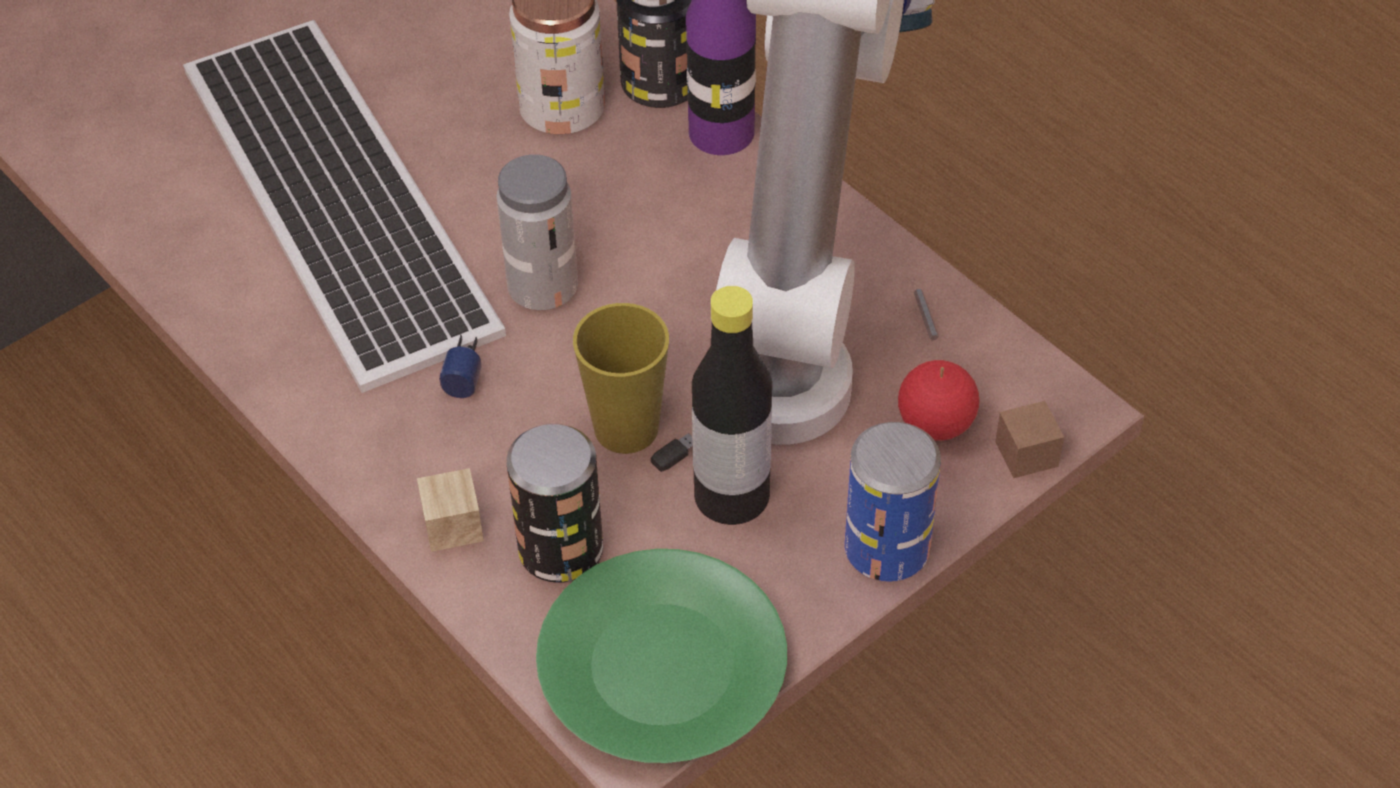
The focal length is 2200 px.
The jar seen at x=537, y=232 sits 6 feet from the camera.
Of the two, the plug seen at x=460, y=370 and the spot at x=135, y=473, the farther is the spot at x=135, y=473.
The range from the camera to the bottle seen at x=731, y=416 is 5 feet.
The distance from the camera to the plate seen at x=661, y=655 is 5 feet.
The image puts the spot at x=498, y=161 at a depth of 6 feet.
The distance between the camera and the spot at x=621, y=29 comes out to 6 feet.
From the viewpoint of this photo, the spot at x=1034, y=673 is 8 feet away.
